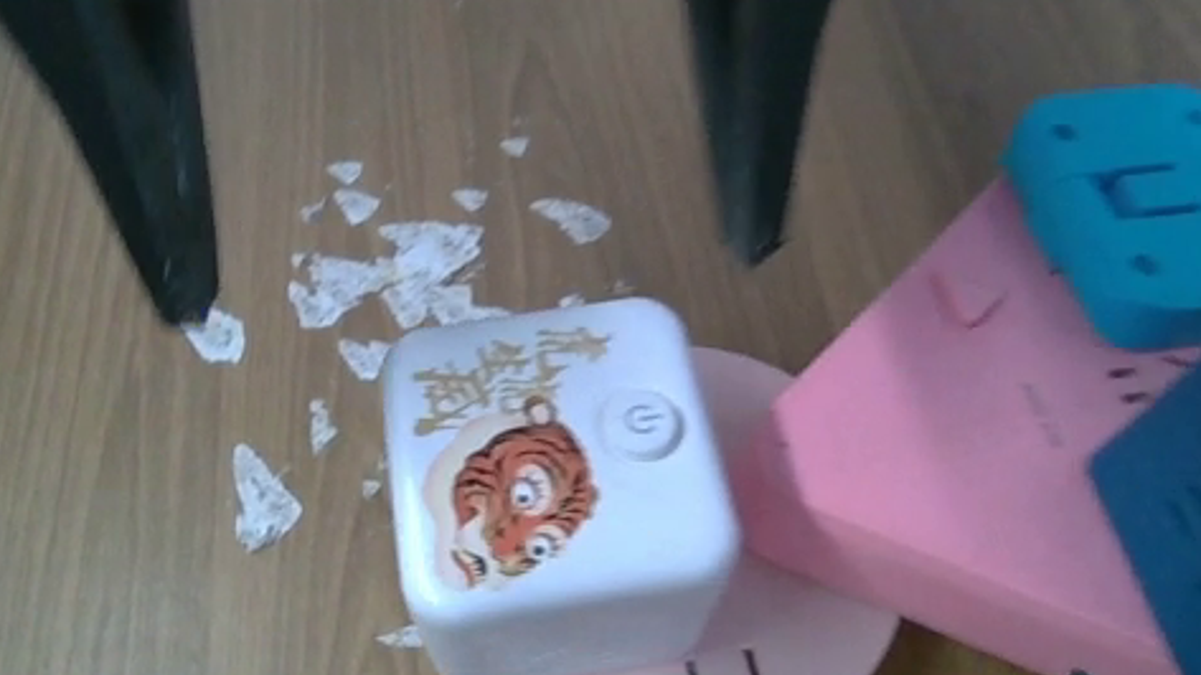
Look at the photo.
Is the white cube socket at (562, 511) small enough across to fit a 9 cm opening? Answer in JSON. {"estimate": true}
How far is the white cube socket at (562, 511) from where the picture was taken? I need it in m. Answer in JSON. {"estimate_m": 0.164}
